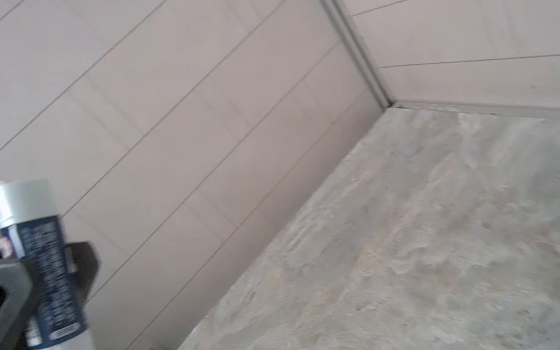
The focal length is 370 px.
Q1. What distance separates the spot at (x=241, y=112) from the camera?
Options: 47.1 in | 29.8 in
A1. 29.8 in

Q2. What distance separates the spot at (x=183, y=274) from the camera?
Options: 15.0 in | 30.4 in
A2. 30.4 in

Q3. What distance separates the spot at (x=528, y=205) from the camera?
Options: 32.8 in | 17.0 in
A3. 17.0 in

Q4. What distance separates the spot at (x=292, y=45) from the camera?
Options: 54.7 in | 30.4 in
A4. 30.4 in

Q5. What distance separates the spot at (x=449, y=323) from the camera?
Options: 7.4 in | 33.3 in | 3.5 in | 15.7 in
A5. 15.7 in

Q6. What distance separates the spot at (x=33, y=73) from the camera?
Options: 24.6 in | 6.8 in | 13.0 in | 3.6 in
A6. 24.6 in

